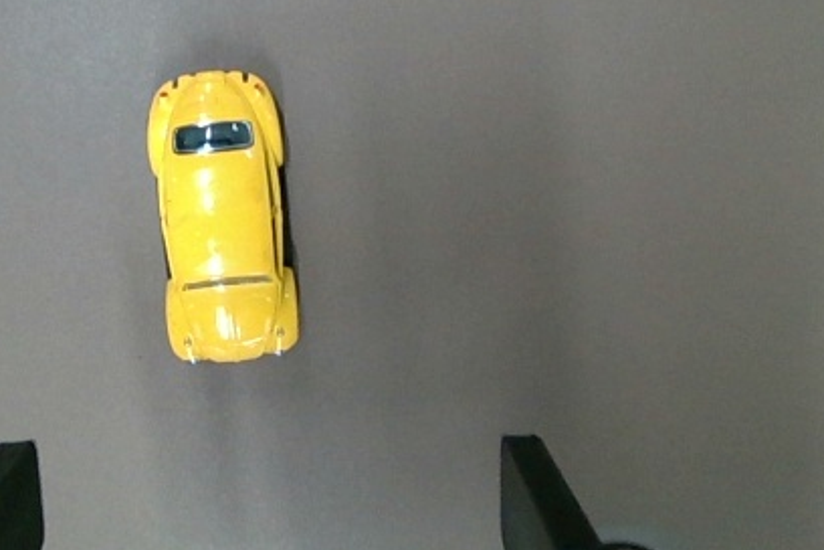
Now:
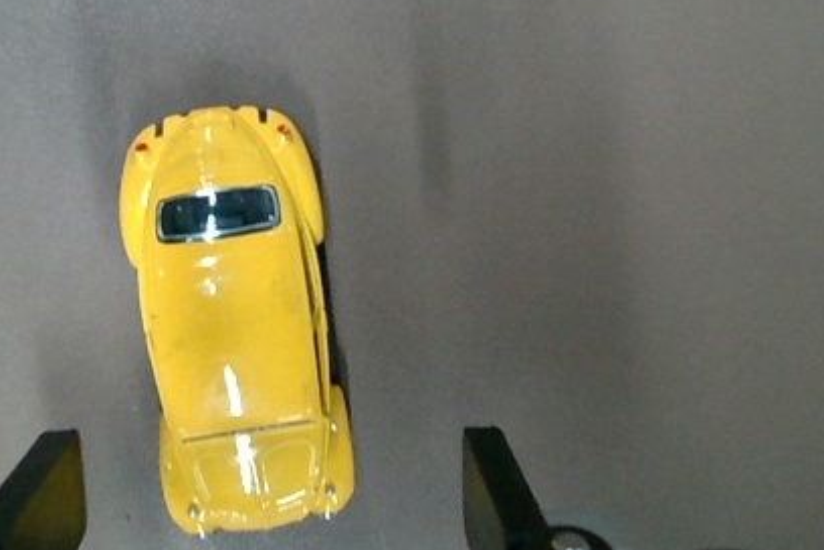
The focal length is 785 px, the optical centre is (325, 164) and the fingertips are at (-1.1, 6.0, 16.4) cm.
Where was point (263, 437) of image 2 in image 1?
[235, 289]
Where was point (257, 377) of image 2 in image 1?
[233, 245]
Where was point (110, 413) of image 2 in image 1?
[131, 272]
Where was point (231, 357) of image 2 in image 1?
[217, 231]
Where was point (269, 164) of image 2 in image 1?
[248, 109]
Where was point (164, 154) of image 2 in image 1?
[178, 100]
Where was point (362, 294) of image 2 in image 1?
[310, 204]
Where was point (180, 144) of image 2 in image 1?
[189, 93]
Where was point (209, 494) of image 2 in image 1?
[198, 332]
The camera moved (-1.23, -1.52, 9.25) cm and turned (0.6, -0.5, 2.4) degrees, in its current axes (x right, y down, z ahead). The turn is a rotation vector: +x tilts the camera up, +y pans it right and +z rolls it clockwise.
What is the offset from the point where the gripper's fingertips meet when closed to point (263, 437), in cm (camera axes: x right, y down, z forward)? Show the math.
Same point in image 1: (235, 289)
Lens distortion: small
Without the rotation = (235, 289) rotated by (-0.6, 0.5, -2.4) degrees = (247, 301)
Disparity in y = 301 - 437 = -136 px
Pixels from centre = 301 - 164 = 137 px
Depth = (focal length × move down - pixels from centre × move ahead) / disparity = (785 × (-1.52) - 137 × 9.25) / (-136) = (-1193.2 - 1267.25) / (-136) = -2460.45 / (-136) = 18.1 cm
Right of the camera = (x - centre x) × depth / focal length = (263 - 325) × 18.1 / 785 = -1.4 cm
Down from the camera = (y - centre y) × depth / focal length = (437 - 164) × 18.1 / 785 = 6.3 cm
Offset = (right, down, depth) - fingertips = (-1.4, 6.3, 18.1) - (-1.1, 6.0, 16.4) = (-0.3, 0.3, 1.7) cm
Would the fingertips close on that exact spot? no
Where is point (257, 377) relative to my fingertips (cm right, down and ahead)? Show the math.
Same point in image 1: (233, 245)
Lens distortion: small
Without the rotation = (233, 245) rotated by (-0.6, 0.5, -2.4) degrees = (243, 257)
Disparity in y = 257 - 377 = -120 px
Pixels from centre = 257 - 164 = 93 px
Depth = (focal length × move down - pixels from centre × move ahead) / disparity = (785 × (-1.52) - 93 × 9.25) / (-120) = (-1193.2 - 860.25) / (-120) = -2053.45 / (-120) = 17.1 cm
Right of the camera = (x - centre x) × depth / focal length = (257 - 325) × 17.1 / 785 = -1.5 cm
Down from the camera = (y - centre y) × depth / focal length = (377 - 164) × 17.1 / 785 = 4.6 cm
Offset = (right, down, depth) - fingertips = (-1.5, 4.6, 17.1) - (-1.1, 6.0, 16.4) = (-0.4, -1.4, 0.7) cm
Would the fingertips close on that exact spot? maybe
